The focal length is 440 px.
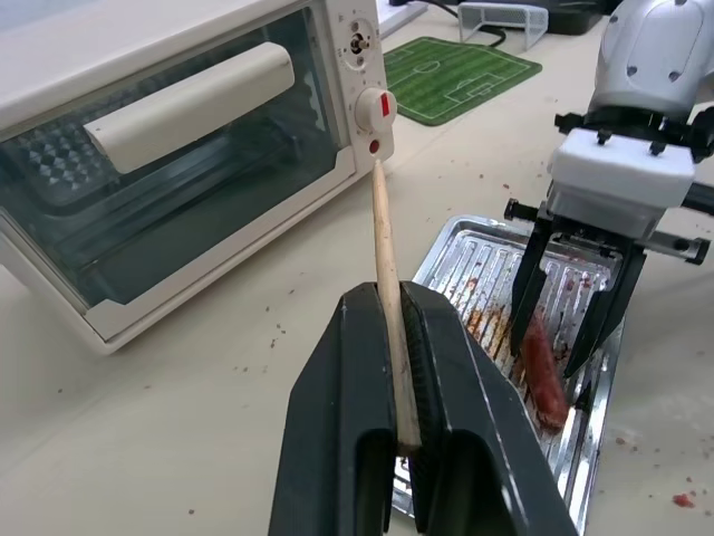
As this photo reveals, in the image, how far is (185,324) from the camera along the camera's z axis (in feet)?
1.122

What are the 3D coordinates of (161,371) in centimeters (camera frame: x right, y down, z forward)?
(-13.8, 7.5, 31.5)

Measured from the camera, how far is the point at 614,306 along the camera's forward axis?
22.6 cm

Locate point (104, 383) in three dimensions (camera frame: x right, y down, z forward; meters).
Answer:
(-0.181, 0.084, 0.317)

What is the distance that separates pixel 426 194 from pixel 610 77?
0.205 metres

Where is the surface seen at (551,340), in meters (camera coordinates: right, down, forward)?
(0.124, 0.045, 0.271)

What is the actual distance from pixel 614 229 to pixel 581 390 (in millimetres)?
96

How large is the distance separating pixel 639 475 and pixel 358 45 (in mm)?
333

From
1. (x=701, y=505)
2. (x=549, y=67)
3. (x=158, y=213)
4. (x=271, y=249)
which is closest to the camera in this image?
(x=701, y=505)

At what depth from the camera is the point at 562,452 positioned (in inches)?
8.77

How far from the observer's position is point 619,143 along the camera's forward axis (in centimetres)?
18.3

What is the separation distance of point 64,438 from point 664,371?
1.250ft

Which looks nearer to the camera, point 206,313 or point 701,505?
point 701,505

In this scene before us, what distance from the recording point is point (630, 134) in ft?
0.671

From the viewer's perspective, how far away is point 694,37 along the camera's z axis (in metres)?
0.196

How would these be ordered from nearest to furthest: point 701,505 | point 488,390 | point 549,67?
1. point 488,390
2. point 701,505
3. point 549,67

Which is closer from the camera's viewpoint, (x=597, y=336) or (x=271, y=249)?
(x=597, y=336)

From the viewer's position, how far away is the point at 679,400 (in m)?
0.235

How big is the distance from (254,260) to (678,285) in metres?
0.318

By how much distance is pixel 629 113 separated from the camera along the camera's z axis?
0.695 feet

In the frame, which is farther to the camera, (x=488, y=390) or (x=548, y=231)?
(x=548, y=231)

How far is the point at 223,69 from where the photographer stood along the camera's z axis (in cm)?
25.3

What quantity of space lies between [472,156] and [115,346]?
0.360m
